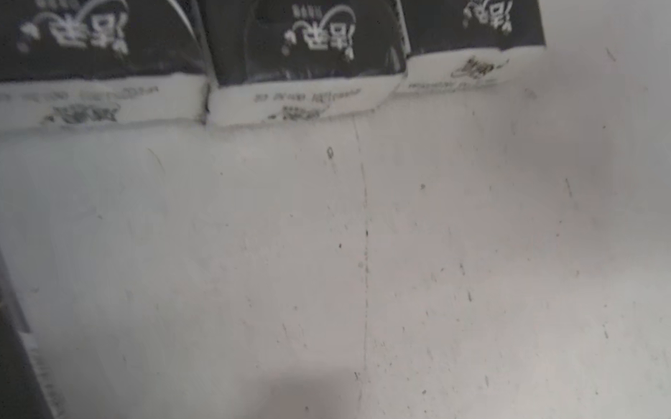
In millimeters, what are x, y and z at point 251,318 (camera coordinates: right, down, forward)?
(-21, 27, 120)

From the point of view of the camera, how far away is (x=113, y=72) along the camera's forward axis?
100 millimetres

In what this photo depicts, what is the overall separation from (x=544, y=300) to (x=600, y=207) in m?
0.04

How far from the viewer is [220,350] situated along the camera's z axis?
11.6 cm

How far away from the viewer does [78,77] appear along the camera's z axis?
0.10 meters

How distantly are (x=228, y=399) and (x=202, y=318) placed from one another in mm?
20

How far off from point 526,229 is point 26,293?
0.462 ft

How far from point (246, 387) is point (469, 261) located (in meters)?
0.08

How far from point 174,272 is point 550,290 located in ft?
0.39

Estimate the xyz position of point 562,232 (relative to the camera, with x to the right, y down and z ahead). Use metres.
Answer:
(0.078, 0.009, 0.164)

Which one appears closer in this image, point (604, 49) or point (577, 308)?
point (577, 308)

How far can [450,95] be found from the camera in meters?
0.16

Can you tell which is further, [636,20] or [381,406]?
[636,20]

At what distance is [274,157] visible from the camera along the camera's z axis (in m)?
0.13

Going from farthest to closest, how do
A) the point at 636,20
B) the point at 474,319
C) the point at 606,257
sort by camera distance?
1. the point at 636,20
2. the point at 606,257
3. the point at 474,319

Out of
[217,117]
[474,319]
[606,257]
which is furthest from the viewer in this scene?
[606,257]

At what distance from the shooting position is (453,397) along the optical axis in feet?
0.45

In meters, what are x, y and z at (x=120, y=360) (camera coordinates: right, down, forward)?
(-0.049, 0.033, 0.107)

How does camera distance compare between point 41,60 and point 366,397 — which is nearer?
point 41,60

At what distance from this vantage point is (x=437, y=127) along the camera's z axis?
15.3 cm

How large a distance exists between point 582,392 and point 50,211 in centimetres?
16.5

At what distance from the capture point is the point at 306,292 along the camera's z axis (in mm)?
127

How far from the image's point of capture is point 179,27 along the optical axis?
0.11m
